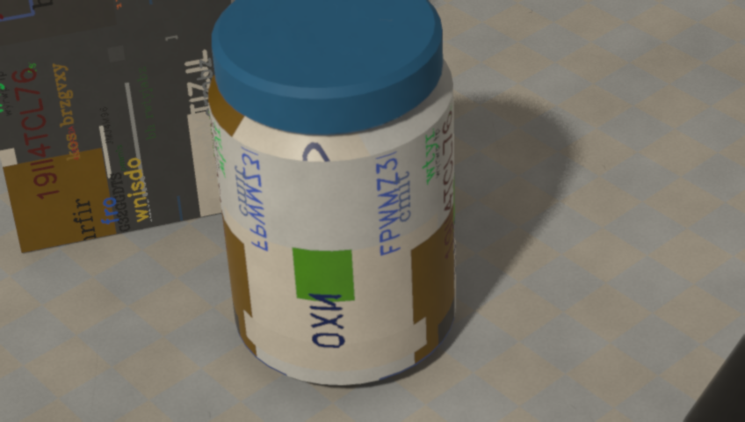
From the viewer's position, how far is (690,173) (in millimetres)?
579

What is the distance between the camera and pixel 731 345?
1.688ft

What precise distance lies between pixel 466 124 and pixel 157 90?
0.401 feet

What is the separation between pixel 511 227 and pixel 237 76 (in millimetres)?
145

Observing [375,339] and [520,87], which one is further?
[520,87]

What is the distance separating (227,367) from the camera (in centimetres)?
51.6

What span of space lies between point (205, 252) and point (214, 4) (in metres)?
0.084

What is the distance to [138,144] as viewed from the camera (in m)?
0.546

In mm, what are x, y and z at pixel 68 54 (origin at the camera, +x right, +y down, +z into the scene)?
(-91, -47, 520)

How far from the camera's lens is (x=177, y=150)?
1.810ft

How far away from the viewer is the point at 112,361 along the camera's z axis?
52.0 cm

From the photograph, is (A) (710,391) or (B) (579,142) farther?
(B) (579,142)

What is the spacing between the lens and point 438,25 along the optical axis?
0.461 meters

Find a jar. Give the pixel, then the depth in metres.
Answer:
(336, 183), 0.453 metres

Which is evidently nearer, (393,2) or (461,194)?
(393,2)

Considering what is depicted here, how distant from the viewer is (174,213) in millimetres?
567

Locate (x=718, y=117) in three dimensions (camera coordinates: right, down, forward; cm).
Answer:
(12.1, -3.3, 60.3)

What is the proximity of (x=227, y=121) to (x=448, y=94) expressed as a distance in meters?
0.060
